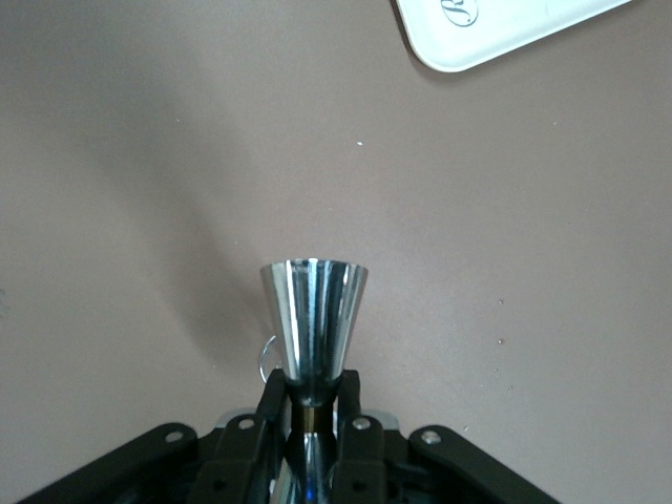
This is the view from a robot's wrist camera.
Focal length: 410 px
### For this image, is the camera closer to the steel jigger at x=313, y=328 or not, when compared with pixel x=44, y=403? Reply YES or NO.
YES

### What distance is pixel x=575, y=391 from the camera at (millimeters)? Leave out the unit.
404

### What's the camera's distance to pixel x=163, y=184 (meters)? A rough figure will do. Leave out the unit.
0.31

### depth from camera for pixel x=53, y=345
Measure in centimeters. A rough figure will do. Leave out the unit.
32

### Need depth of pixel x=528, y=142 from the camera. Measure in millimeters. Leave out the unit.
340

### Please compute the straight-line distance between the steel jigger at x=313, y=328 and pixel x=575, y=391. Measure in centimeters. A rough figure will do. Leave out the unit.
38

